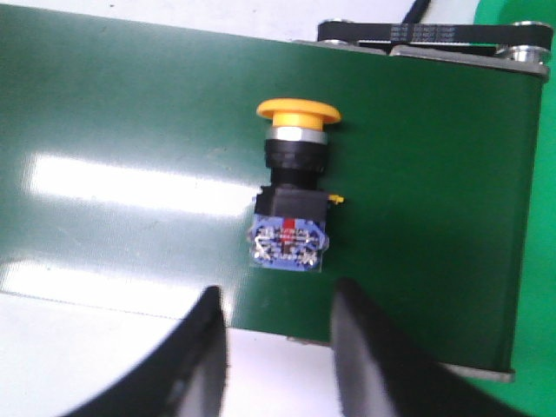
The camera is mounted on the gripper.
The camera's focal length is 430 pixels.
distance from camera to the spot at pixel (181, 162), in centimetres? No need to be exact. 22cm
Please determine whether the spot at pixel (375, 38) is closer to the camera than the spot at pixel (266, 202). No
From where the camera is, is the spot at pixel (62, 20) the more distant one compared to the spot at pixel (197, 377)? Yes
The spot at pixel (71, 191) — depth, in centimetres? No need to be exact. 22cm
